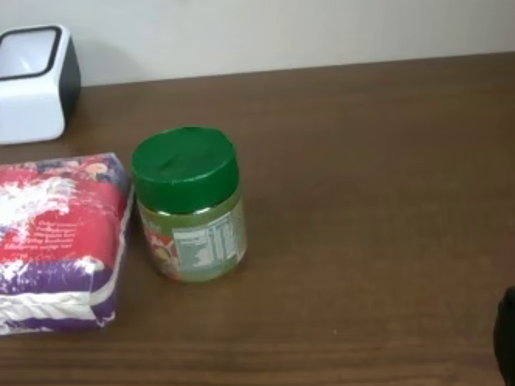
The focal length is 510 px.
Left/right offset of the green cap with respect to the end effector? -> 3.3 cm left
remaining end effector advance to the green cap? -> 19.3 cm
